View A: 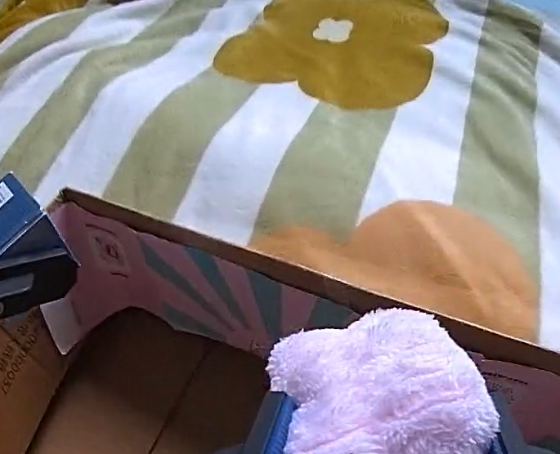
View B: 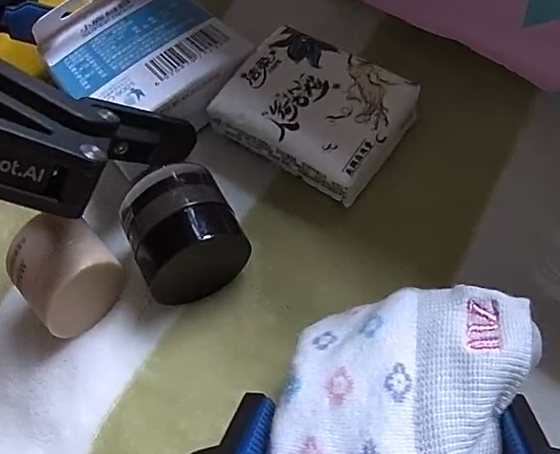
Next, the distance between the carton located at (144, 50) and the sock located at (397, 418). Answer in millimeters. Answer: The actual distance between the carton located at (144, 50) and the sock located at (397, 418) is close to 164 mm.
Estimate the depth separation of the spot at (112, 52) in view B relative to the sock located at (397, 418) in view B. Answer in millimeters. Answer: Taking the sock located at (397, 418) in view B as the reference, the spot at (112, 52) in view B is farther away by 98 mm.
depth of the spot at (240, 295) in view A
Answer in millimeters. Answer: The range from the camera to the spot at (240, 295) in view A is 247 mm.
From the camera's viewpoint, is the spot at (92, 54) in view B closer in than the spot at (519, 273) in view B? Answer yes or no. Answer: no
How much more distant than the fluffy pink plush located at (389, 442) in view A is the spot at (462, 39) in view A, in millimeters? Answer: The spot at (462, 39) in view A is more remote from the camera than the fluffy pink plush located at (389, 442) in view A by 424 mm.
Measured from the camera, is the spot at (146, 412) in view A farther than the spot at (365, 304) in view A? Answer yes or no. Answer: yes
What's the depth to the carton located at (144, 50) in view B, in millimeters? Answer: The camera sees the carton located at (144, 50) in view B at a depth of 187 mm.
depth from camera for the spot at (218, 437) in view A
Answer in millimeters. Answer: The camera sees the spot at (218, 437) in view A at a depth of 262 mm.
